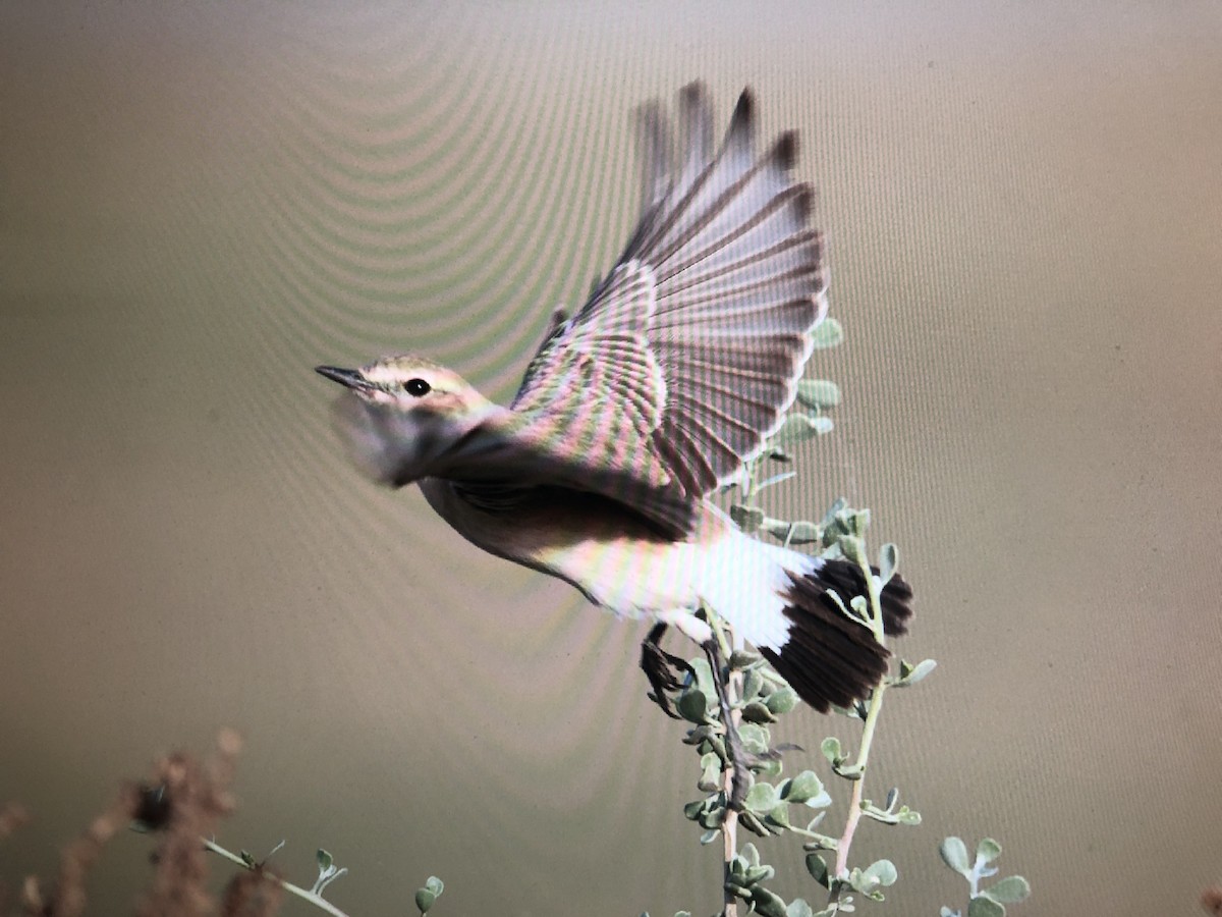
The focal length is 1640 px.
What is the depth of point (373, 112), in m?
0.532
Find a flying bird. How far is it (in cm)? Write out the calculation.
Position in the image: (649, 421)
Edges: (659, 108), (659, 699)
Span in the image = 699 - 108 = 591 px
Real span ≈ 14.8 cm
Distance = focal length * real span / span in the image = 1640 * 14.8 / 591 = 41.1 cm
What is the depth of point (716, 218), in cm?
41.5
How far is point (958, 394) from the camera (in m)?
0.504
